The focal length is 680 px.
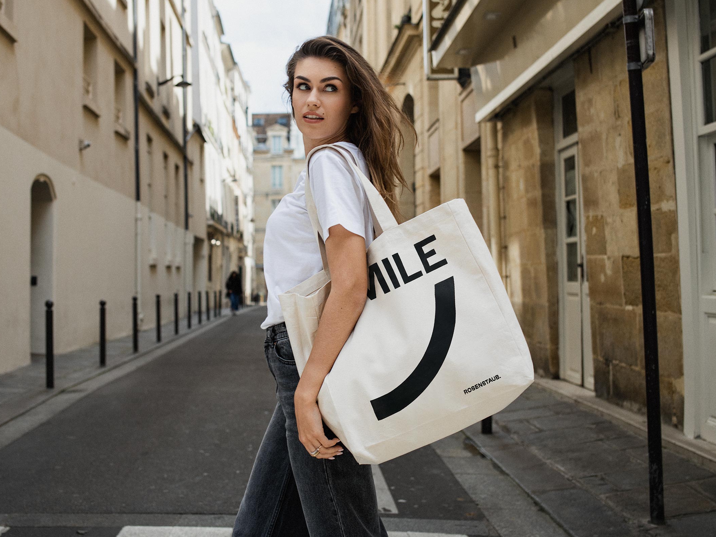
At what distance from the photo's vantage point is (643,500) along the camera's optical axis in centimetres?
349

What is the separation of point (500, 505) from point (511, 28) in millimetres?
5778

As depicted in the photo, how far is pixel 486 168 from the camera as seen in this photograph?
29.1 ft

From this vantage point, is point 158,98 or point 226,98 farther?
point 226,98

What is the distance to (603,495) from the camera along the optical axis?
11.8 feet

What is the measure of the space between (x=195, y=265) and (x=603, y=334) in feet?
75.5

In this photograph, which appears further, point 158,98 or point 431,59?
point 158,98

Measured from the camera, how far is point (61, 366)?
8580 millimetres

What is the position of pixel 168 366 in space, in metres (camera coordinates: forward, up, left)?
(8.89, -1.30, 2.52)

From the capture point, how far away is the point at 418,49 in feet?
44.8

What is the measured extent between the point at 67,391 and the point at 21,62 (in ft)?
14.7

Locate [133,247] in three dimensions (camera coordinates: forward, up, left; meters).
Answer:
(15.01, 0.46, 5.05)

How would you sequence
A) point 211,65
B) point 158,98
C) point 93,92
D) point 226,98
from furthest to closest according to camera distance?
point 226,98, point 211,65, point 158,98, point 93,92

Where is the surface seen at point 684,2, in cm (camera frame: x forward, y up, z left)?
(438, 163, -198)

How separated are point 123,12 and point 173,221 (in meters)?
7.29

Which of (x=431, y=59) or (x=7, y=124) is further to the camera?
(x=431, y=59)

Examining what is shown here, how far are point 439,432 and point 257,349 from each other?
9.79 m

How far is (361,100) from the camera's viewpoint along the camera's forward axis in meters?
1.69

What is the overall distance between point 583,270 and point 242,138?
134 feet

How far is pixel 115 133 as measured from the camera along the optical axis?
44.5 ft

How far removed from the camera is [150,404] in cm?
609

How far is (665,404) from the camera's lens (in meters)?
4.71

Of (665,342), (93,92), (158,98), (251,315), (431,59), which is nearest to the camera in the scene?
(665,342)
